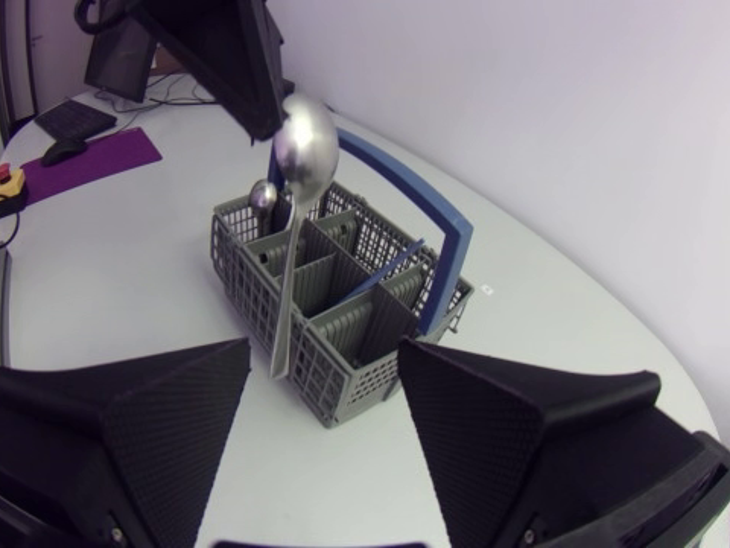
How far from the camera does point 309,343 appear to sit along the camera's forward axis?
240 mm

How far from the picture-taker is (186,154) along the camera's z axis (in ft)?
2.03

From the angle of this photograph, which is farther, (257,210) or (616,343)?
(616,343)

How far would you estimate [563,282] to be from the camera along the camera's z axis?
0.55 meters

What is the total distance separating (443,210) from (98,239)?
47.9 centimetres

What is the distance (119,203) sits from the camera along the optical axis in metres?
0.47

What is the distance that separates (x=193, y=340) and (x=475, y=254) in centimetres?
44.0

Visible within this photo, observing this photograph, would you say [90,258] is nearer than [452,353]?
No

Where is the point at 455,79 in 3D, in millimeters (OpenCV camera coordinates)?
(212, -426, 666)

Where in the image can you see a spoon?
(306, 146)

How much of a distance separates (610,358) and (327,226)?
0.48 meters

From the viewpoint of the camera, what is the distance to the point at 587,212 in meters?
0.57

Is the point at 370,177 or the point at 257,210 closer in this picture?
the point at 257,210

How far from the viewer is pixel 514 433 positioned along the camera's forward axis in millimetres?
53

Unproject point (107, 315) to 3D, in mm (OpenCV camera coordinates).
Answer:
(-296, 53, 319)

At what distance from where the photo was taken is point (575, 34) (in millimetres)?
432

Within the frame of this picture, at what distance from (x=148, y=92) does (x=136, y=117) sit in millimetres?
318

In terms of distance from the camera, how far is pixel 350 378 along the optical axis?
223 mm
